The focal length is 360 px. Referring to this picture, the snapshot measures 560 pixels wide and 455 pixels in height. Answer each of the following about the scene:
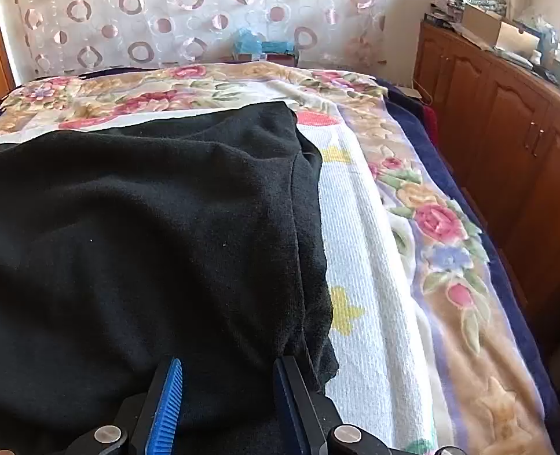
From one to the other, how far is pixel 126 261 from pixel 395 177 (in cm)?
68.2

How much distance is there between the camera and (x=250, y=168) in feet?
0.625

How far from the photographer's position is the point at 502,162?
117.6cm

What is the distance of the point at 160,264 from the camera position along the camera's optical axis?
0.497 feet

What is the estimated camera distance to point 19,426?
10.3 cm

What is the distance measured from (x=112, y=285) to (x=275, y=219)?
3.02 inches

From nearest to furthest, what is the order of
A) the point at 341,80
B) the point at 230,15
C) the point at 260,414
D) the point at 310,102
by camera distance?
1. the point at 260,414
2. the point at 310,102
3. the point at 341,80
4. the point at 230,15

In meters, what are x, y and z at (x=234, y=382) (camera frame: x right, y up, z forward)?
(-0.016, -0.057, 0.124)

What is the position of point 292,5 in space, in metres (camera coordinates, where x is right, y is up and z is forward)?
(0.110, 1.174, 1.649)

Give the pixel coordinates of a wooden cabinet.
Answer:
[547, 163]

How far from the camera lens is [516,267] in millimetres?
1074

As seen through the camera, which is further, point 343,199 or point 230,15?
point 230,15

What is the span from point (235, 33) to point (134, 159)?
6.034ft

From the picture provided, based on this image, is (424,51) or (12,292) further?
(424,51)

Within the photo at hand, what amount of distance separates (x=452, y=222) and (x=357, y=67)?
1.509 m

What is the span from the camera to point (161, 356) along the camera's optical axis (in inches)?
4.97

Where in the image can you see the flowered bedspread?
[432, 231]

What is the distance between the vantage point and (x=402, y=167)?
2.584 ft

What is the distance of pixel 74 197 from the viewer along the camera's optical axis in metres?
0.179
